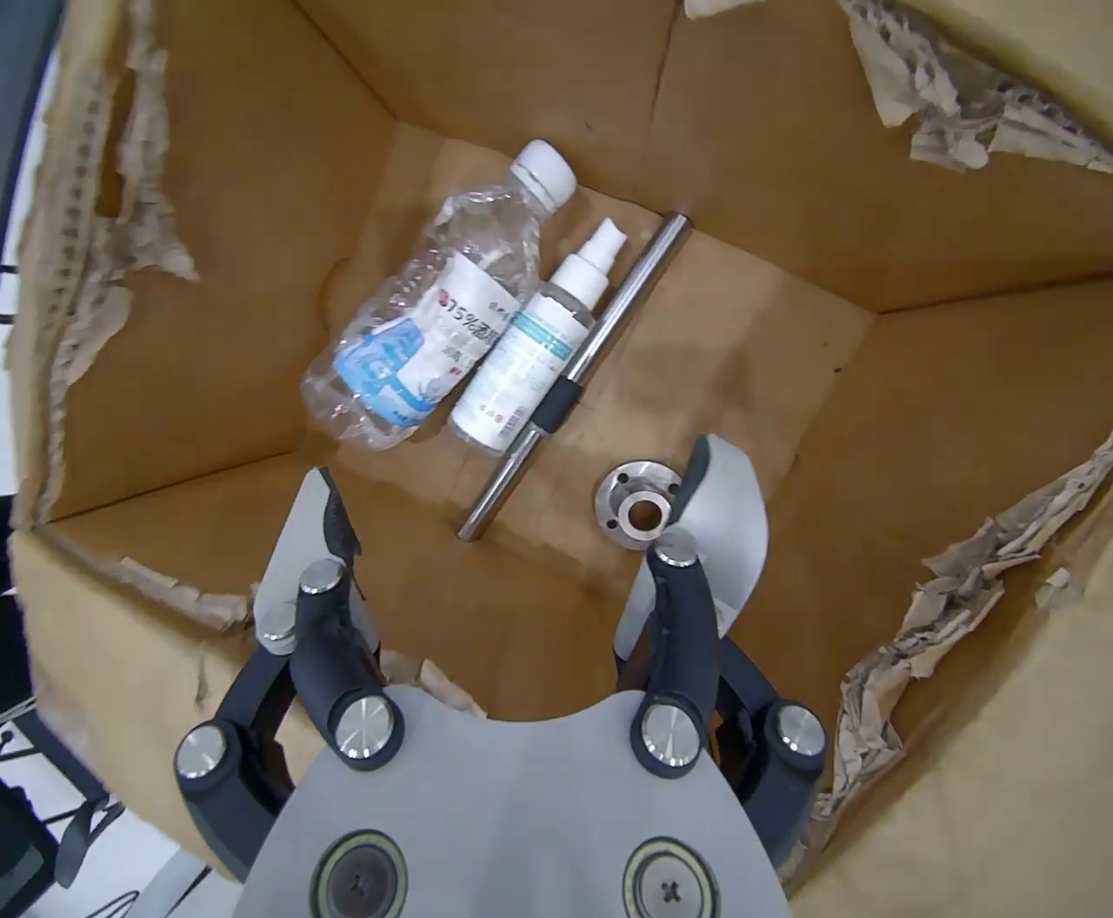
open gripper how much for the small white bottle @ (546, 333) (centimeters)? about 3.8 centimeters
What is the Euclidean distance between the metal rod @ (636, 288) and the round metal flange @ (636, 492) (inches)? about 4.8 inches
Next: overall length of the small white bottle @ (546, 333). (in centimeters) about 14.8 centimeters
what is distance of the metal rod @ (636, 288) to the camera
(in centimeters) about 23.6 centimeters
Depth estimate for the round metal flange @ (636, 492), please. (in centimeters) about 26.0 centimeters
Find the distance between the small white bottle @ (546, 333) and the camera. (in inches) about 8.9 inches
